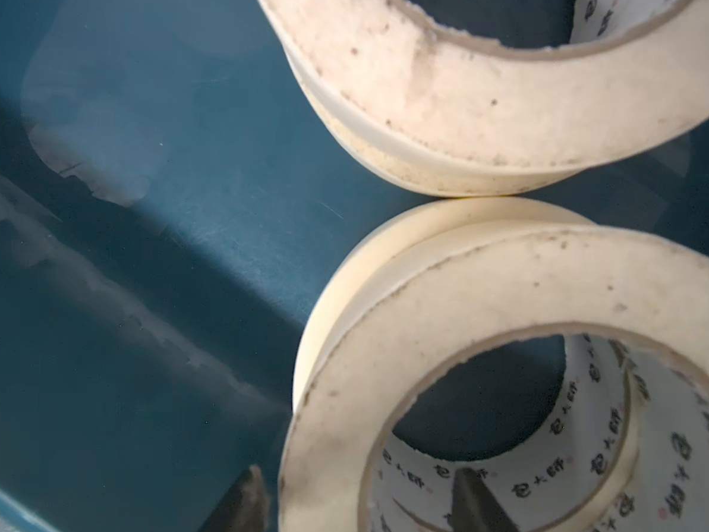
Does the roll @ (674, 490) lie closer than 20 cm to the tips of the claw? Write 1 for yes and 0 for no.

1

